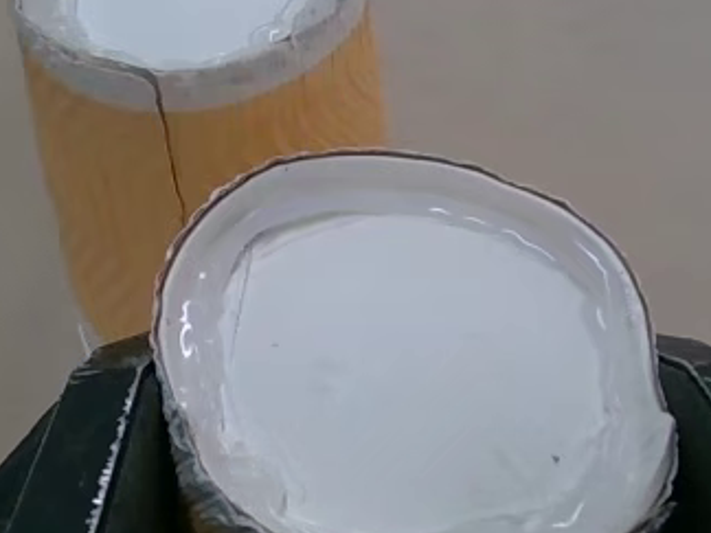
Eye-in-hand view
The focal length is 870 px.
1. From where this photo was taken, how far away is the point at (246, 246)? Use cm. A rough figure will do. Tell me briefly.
It's roughly 9 cm from the lens.
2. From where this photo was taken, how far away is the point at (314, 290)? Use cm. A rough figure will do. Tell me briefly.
It's roughly 9 cm from the lens.
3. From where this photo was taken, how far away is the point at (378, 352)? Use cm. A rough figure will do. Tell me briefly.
It's roughly 9 cm from the lens.
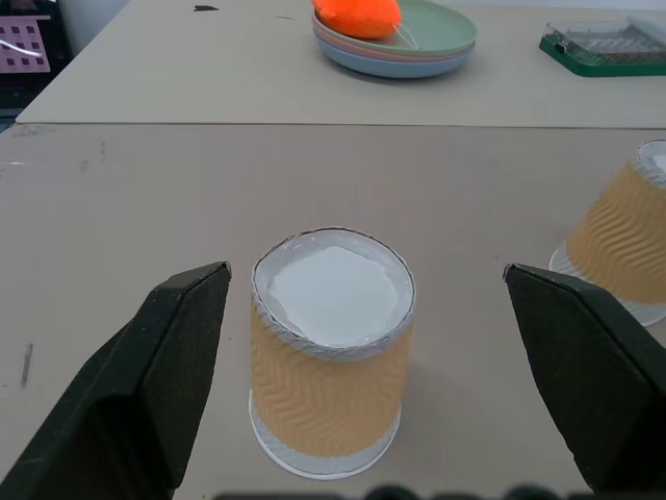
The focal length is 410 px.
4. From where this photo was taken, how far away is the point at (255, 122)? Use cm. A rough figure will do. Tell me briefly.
It's roughly 37 cm from the lens.
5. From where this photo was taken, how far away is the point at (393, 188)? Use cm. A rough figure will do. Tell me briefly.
It's roughly 31 cm from the lens.
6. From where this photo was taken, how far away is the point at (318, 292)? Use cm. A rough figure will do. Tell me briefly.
It's roughly 13 cm from the lens.
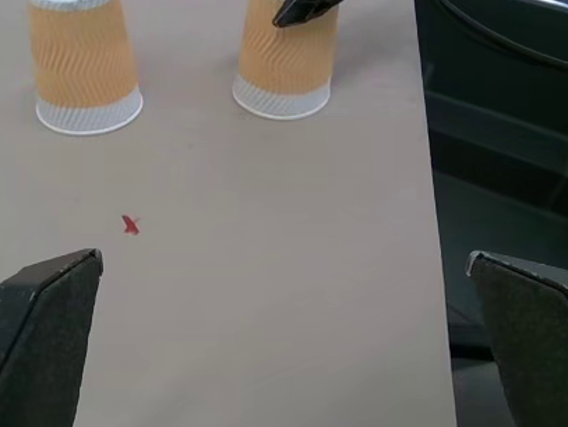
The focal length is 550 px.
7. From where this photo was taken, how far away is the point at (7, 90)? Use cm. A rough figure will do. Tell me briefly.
It's roughly 36 cm from the lens.
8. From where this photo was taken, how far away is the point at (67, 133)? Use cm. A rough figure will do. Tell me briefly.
It's roughly 33 cm from the lens.
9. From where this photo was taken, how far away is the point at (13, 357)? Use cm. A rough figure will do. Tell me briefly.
It's roughly 6 cm from the lens.
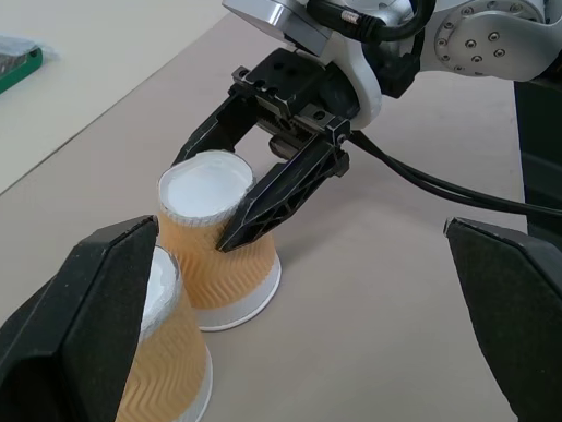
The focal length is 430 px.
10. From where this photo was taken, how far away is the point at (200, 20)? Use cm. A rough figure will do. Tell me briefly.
It's roughly 59 cm from the lens.
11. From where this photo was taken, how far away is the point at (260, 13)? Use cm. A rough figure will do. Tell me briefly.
It's roughly 19 cm from the lens.
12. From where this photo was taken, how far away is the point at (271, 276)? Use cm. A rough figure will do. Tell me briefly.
It's roughly 25 cm from the lens.
